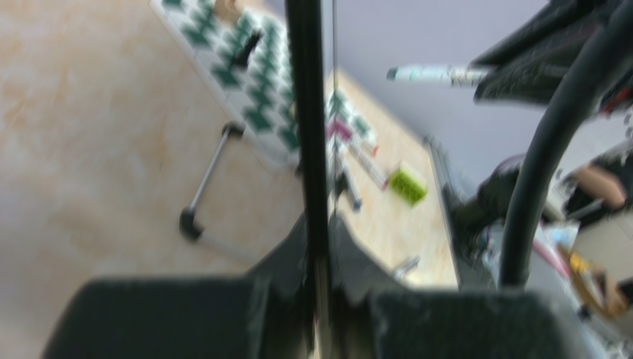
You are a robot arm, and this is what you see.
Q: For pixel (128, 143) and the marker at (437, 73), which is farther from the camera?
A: It's pixel (128, 143).
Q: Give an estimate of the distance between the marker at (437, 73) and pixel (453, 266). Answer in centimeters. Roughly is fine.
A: That's roughly 42 centimetres.
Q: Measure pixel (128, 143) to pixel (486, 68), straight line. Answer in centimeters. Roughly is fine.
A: 27 centimetres or so.
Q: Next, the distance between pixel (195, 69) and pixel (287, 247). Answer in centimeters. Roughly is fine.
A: Around 35 centimetres, point to point.
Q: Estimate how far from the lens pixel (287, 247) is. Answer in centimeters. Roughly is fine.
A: Somewhere near 10 centimetres.
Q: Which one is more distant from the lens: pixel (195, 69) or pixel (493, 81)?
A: Pixel (195, 69) sits farther back.
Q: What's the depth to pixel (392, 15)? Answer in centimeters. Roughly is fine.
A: That's 72 centimetres.
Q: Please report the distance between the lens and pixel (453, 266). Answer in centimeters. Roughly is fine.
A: Estimated at 53 centimetres.
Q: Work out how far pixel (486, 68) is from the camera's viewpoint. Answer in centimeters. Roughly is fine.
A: It's 20 centimetres away.
